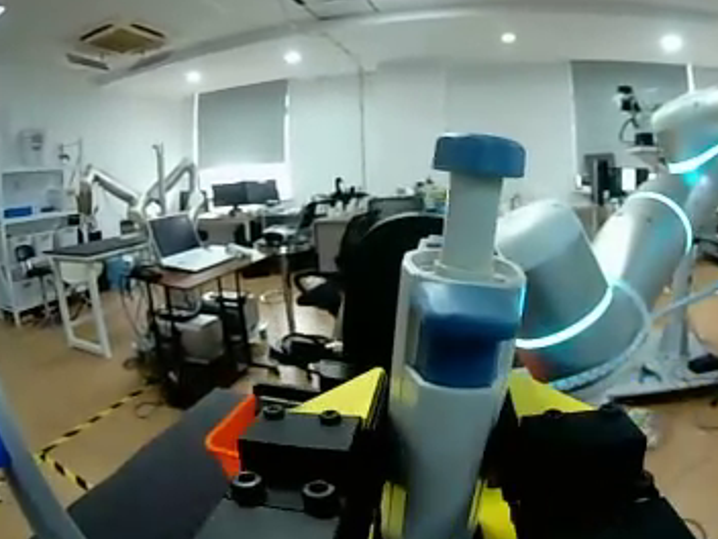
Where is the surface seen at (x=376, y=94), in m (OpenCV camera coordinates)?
(0.170, -2.132, 5.025)

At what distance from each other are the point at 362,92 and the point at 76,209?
3.78 m

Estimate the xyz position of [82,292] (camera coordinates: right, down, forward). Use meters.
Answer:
(-2.999, 0.354, 3.980)

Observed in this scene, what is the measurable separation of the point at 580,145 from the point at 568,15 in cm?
199.0

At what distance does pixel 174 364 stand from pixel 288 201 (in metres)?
3.67

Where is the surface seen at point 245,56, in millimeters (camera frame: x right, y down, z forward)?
(-1326, -2252, 4220)

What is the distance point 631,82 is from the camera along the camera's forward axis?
4182 millimetres

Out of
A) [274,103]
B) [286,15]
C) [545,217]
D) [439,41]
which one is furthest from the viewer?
[274,103]

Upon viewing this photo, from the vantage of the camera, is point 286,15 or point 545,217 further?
point 286,15

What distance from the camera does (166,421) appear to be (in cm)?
200.8

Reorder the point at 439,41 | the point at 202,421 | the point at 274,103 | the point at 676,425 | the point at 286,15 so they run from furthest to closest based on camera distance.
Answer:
the point at 274,103 > the point at 439,41 > the point at 286,15 > the point at 676,425 > the point at 202,421

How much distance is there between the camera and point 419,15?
3244 millimetres

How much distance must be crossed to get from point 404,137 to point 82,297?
4181mm

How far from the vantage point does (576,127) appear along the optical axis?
4524 mm

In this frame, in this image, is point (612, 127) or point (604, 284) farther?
point (612, 127)

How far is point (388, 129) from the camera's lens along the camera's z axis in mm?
5076

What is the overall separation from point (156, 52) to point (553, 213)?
4.84 m

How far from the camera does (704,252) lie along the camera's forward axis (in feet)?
13.43

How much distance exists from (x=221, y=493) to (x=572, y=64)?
5.46 m

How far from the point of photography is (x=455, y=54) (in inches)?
174.47

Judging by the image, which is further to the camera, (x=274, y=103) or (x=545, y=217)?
(x=274, y=103)

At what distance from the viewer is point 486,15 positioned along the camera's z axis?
3.10 m

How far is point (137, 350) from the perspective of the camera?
9.143 ft
